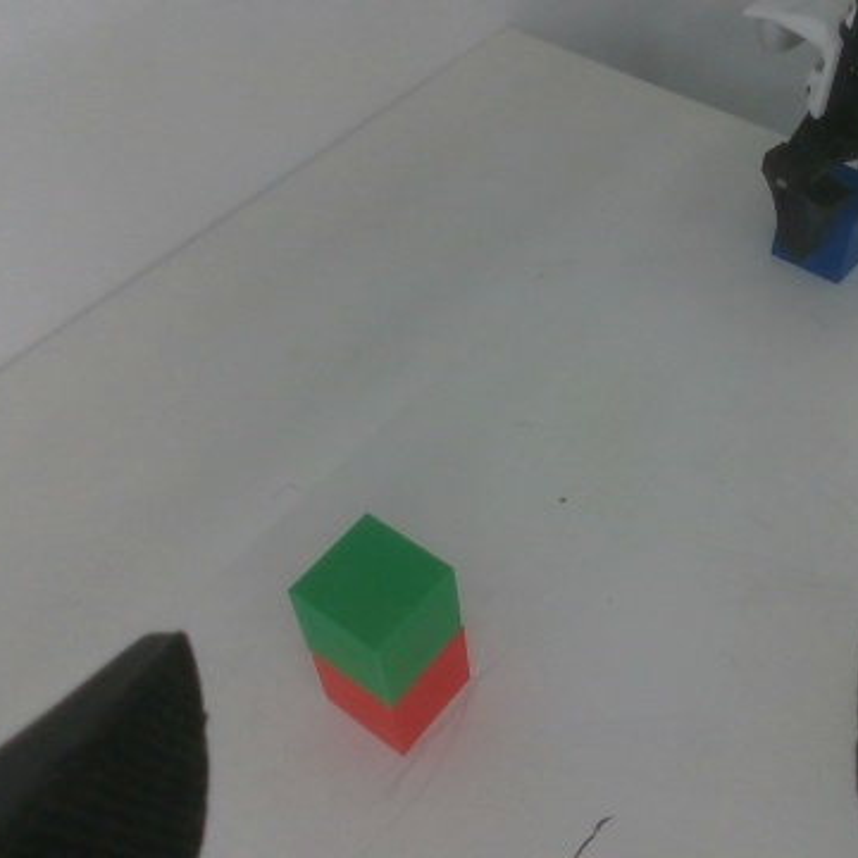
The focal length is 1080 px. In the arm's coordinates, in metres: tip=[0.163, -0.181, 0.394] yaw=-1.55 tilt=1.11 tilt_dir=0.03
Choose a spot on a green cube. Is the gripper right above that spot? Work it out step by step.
Green cube: pixel (375, 594)
Spot straight below the gripper: below the picture
Error right in the picture ≈ -0.066 m
Error up in the picture ≈ 0.189 m
Picture right, in the arm's axes = (cos(yaw), sin(yaw)) = (cos(-1.55), sin(-1.55)) = (0.021, -1.000)
Picture up, in the arm's axes = (-sin(yaw), cos(yaw)) = (1.000, 0.021)
Move = error right × picture right + error up × picture up = -0.066 × (0.021, -1.000) + 0.189 × (1.000, 0.021) = (0.188, 0.070) m
Target = tip + move = (0.163, -0.181) + (0.188, 0.070) = (0.351, -0.111) m
Distance to move = √(0.188² + 0.070²) = 0.201 m
Lined up (within 0.02 m)? 0.201 ≥ 0.02, so no
